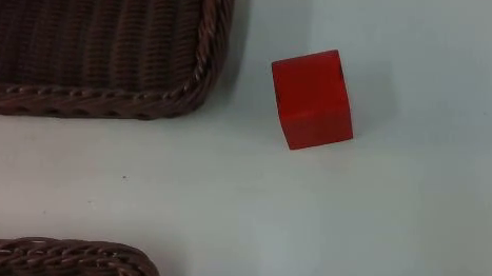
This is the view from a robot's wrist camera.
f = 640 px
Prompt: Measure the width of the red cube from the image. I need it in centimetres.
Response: roughly 4.8 centimetres

